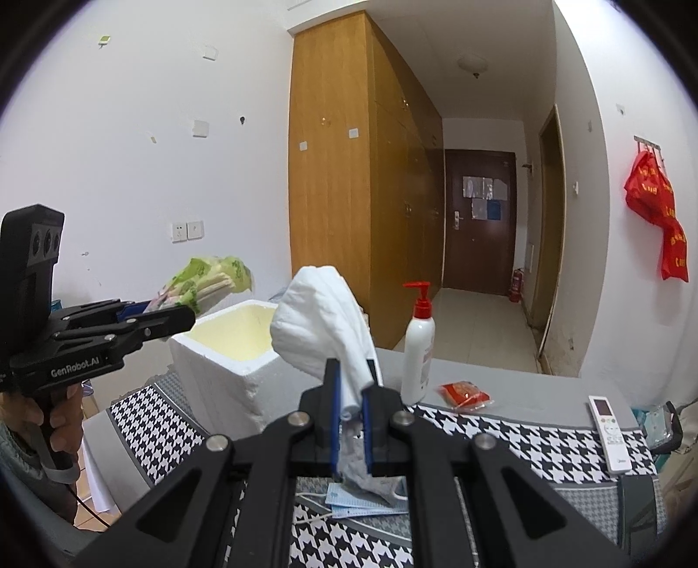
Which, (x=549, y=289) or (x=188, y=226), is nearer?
(x=188, y=226)

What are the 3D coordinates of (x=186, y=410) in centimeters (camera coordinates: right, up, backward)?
(-28.4, -19.6, -37.4)

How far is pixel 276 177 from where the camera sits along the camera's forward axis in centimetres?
152.9

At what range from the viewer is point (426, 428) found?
7.5 cm

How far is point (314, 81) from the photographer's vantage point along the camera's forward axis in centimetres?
131.5

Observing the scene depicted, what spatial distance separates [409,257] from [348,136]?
115.8 cm

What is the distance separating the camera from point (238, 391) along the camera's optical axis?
234 mm

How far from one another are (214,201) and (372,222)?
0.876m

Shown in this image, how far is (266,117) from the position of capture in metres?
1.324

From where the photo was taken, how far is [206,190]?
3.691 feet

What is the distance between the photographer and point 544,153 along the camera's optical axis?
179.4 centimetres

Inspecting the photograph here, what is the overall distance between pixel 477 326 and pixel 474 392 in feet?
7.765

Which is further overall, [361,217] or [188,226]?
[361,217]

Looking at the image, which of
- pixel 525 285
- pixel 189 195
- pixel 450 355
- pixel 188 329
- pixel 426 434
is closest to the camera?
pixel 426 434

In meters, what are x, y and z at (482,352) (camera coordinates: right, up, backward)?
(1.099, -0.453, -1.988)

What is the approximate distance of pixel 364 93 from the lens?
1211 mm

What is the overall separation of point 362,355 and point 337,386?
0.022m
